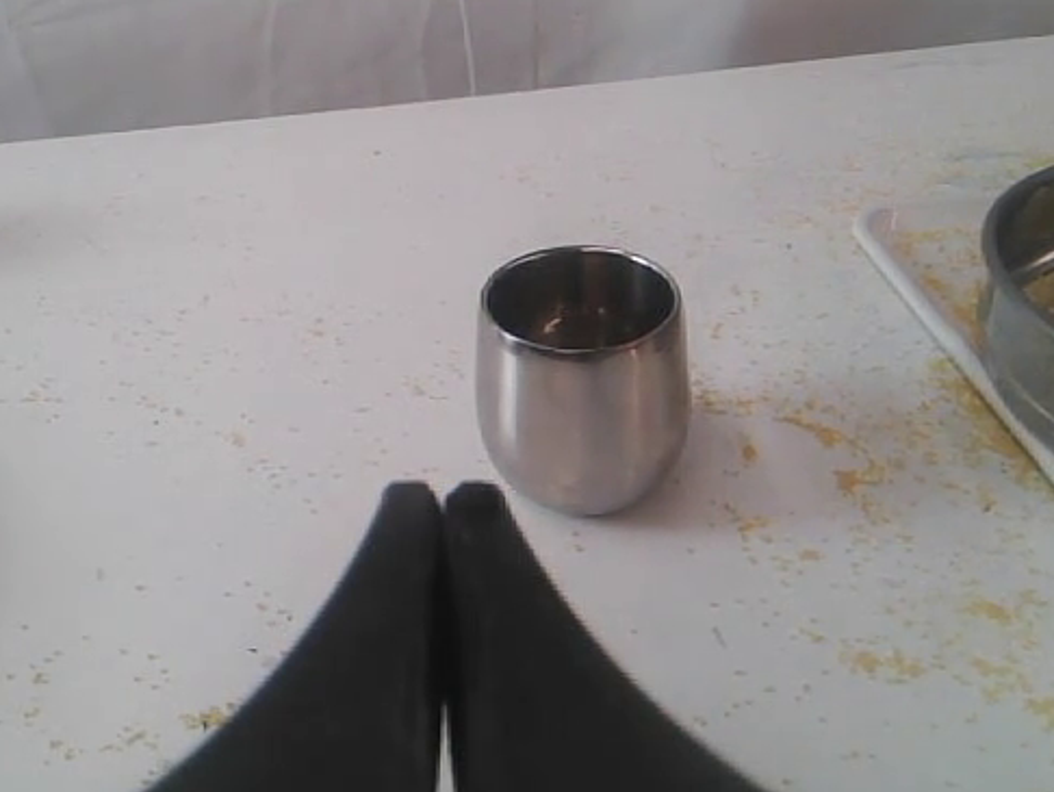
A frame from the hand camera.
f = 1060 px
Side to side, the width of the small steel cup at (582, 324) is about 2.8 inches.
